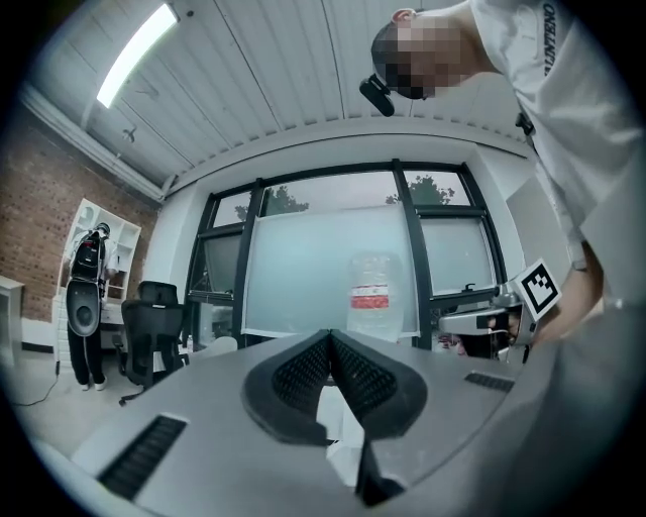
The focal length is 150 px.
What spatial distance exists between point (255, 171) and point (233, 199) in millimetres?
605

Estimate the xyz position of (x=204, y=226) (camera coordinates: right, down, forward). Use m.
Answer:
(-1.785, -0.442, 1.874)

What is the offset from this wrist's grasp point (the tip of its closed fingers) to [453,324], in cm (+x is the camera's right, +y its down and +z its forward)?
(17.9, 4.6, 6.3)

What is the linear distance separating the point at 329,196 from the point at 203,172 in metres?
1.91

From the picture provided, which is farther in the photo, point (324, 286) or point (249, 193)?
point (249, 193)

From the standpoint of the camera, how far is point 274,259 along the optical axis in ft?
4.94

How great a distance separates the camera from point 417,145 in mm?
1273

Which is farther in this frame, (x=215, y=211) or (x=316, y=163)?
(x=215, y=211)

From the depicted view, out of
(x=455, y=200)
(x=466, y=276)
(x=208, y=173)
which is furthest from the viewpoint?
(x=208, y=173)

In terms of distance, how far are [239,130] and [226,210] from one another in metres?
1.10

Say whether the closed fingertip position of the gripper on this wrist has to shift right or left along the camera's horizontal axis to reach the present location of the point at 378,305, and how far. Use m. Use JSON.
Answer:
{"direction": "right", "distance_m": 0.213}

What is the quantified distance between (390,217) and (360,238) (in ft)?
1.19

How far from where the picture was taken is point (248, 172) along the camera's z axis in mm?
1699

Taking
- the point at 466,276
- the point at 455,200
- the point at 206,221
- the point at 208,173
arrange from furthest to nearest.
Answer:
the point at 206,221
the point at 208,173
the point at 455,200
the point at 466,276

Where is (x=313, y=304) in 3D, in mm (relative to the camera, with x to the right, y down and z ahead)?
(-110, 423, 1311)

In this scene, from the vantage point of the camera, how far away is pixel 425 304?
106.2 cm

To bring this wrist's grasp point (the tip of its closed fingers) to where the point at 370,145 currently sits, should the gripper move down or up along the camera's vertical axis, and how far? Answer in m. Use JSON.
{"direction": "up", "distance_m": 1.223}

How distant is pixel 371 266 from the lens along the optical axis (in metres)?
0.66

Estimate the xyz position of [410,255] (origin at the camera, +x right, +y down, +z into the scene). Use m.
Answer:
(0.745, -0.007, 1.247)

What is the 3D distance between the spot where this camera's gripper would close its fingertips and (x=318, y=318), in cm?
126.0

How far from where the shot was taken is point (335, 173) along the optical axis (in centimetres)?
166.1

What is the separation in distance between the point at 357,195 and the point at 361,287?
1.21m

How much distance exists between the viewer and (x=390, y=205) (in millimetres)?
1412

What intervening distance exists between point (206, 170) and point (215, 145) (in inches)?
15.36

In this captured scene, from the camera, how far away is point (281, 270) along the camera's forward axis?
4.780 ft

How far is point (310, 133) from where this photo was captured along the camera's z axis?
138.0 cm

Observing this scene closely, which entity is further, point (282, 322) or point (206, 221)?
point (206, 221)
